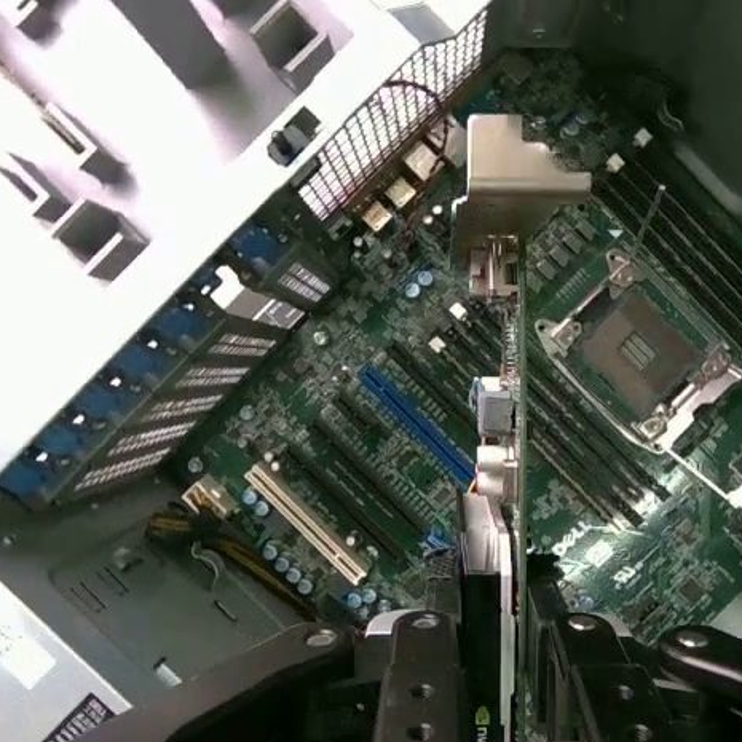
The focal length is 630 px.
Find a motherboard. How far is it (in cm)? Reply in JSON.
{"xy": [337, 458], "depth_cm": 35.1}
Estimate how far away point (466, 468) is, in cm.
34.8
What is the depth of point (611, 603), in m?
0.357
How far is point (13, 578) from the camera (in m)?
0.214
